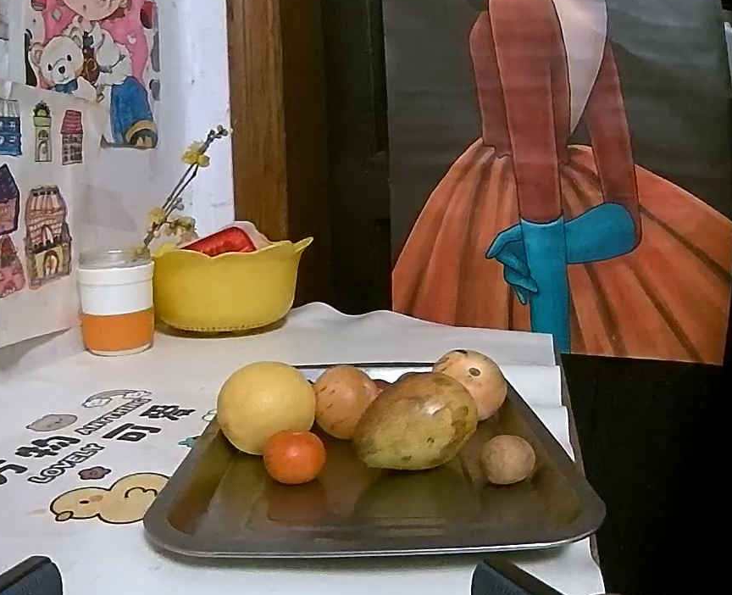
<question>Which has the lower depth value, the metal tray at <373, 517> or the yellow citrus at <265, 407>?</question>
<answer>The metal tray.</answer>
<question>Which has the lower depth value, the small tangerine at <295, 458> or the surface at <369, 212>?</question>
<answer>The small tangerine at <295, 458>.</answer>
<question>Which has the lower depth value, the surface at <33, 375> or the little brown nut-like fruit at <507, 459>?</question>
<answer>The little brown nut-like fruit at <507, 459>.</answer>
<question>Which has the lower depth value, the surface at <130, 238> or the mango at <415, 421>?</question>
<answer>The mango at <415, 421>.</answer>
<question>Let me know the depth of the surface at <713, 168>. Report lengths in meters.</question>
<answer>0.939 m.</answer>
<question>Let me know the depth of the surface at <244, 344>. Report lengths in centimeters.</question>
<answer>67.4 cm.</answer>
